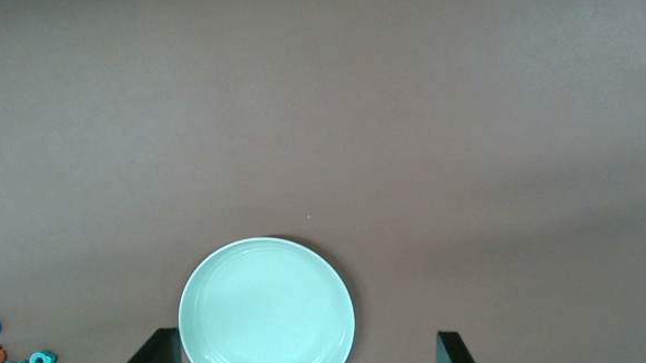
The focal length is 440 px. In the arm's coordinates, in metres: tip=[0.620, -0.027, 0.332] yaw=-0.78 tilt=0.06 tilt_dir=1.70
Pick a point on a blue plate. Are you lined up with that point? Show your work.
Blue plate: at (266, 320)
Spot straight below the gripper: (341, 211)
Error right in the image ≈ -0.090 m
Error up in the image ≈ -0.130 m
Image right, in the arm's axes = (cos(yaw), sin(yaw)) = (cos(-0.78), sin(-0.78)) = (0.711, -0.703)
Image up, in the arm's axes = (-sin(yaw), cos(yaw)) = (0.703, 0.711)
Move = error right × image right + error up × image up = -0.090 × (0.711, -0.703) + (-0.130) × (0.703, 0.711) = (-0.155, -0.029) m
New position = tip + move = (0.620, -0.027) + (-0.155, -0.029) = (0.465, -0.056) m
Length of the move = √((-0.155)² + (-0.029)²) = 0.158 m
Lined up (within 0.02 m)? 0.158 ≥ 0.02, so no
